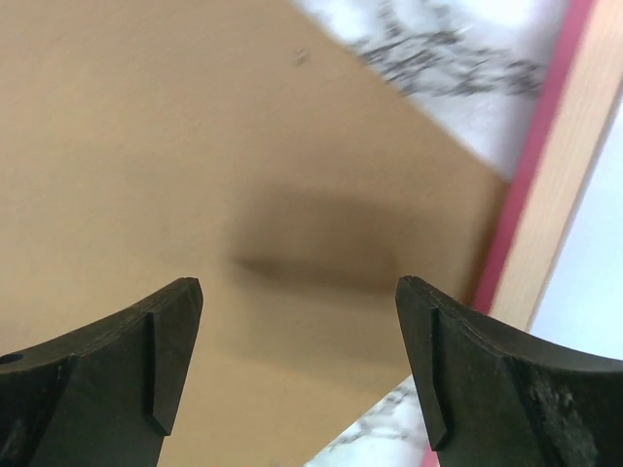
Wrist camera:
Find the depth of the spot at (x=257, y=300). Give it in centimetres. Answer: It's about 18.2 centimetres away.
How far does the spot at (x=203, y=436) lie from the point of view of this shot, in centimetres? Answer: The camera is 22.0 centimetres from the spot at (x=203, y=436).
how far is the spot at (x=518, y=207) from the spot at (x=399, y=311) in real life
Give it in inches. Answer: That's roughly 2.3 inches.
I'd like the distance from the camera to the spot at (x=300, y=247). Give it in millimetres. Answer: I'd say 169 millimetres.
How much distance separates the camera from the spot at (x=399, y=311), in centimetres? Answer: The spot at (x=399, y=311) sits about 15.0 centimetres away.
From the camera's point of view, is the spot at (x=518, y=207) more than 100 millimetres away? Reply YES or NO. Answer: YES
